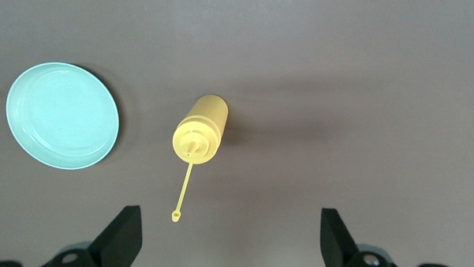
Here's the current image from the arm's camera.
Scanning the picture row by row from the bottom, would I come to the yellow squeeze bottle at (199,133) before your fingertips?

No

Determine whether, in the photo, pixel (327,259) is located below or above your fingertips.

Below

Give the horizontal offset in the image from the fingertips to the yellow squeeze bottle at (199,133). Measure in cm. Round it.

Left 6 cm

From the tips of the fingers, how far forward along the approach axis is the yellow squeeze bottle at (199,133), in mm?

Approx. 235 mm

